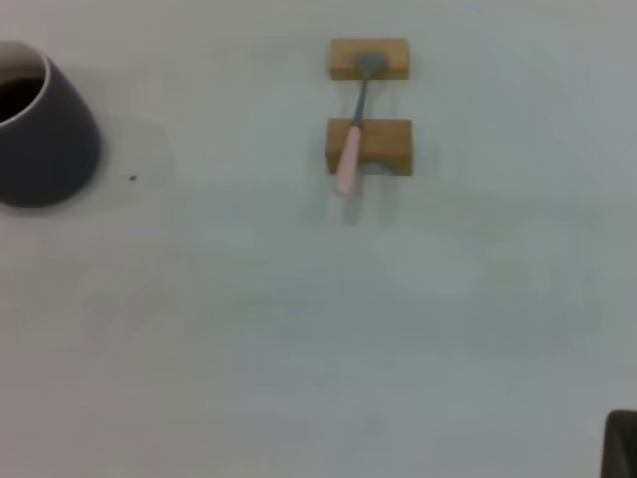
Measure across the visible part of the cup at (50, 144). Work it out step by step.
True span ≈ 10.1 cm
Opposite edges: (50, 61), (50, 204)
Span in pixels = 204 − 61 = 143 px
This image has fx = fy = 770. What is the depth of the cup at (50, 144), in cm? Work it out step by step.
Depth = focal length × true span ÷ span in pixels = 770 × 10.1 ÷ 143 = 54.4 cm
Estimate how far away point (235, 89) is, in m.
0.598
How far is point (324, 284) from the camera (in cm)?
51.9
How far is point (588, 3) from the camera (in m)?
0.643
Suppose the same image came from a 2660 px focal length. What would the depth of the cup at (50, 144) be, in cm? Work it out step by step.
Depth = focal length × true span ÷ span in pixels = 2660 × 10.1 ÷ 143 = 187.9 cm
